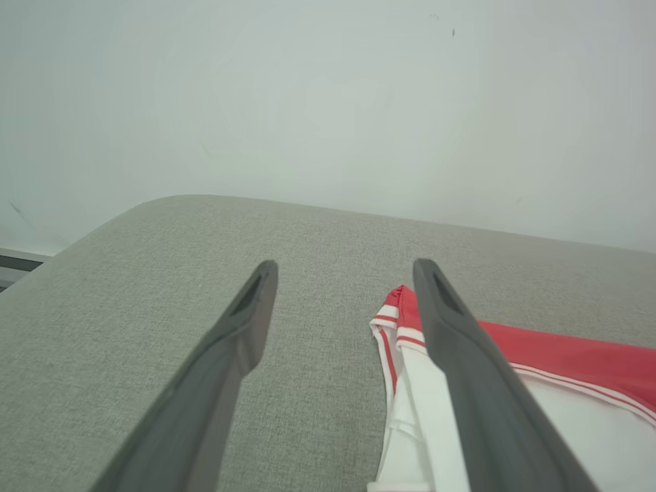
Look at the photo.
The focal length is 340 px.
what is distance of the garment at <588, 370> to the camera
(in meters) Close to 0.216 m.
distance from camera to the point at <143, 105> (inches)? About 24.1 in from the camera.
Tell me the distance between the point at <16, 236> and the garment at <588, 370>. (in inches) Looks like 42.7 in.
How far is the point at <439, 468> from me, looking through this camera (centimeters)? Approximately 17.1 cm.
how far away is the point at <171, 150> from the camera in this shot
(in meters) I'd estimate 0.642 m.
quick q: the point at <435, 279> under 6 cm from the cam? no
